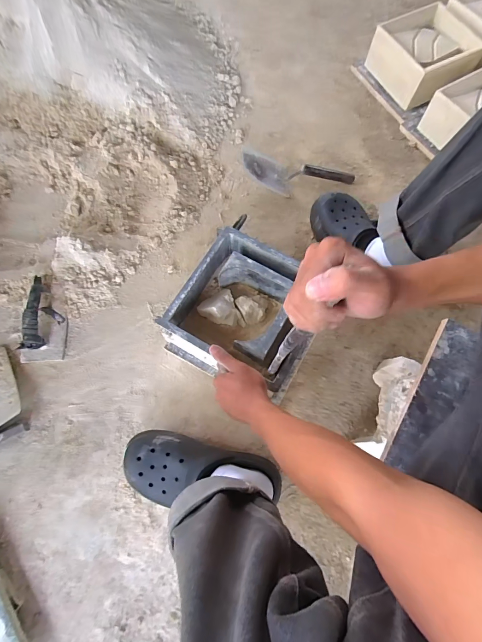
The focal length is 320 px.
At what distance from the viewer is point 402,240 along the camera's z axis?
1.814 feet

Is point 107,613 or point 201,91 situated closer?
point 107,613

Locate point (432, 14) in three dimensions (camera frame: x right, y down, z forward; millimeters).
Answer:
(521, -839, 879)

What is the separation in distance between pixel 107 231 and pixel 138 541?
0.637 m

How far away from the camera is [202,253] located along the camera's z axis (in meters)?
0.743

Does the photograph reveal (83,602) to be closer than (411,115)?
Yes

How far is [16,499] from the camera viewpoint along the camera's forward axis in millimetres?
594

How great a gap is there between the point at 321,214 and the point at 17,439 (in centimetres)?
76.4

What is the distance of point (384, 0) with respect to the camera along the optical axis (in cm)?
103.9

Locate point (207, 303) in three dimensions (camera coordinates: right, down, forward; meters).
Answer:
(-0.062, -0.033, 0.594)

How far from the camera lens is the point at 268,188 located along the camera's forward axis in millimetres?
777

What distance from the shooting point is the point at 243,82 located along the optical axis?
924 mm

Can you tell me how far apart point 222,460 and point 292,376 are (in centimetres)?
21.5

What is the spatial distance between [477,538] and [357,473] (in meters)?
0.072

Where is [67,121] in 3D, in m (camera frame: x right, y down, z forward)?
(-0.423, -0.487, 0.785)

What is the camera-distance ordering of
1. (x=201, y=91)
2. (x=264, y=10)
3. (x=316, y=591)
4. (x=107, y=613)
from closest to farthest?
(x=316, y=591) < (x=107, y=613) < (x=201, y=91) < (x=264, y=10)

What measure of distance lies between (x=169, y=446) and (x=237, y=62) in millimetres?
1041

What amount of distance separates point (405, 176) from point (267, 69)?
1.695 ft

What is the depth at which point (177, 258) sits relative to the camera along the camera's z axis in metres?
0.736

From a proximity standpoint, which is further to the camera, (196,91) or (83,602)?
(196,91)

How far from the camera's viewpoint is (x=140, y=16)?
756 millimetres

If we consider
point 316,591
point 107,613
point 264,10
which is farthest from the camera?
point 264,10

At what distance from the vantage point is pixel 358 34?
3.290 ft
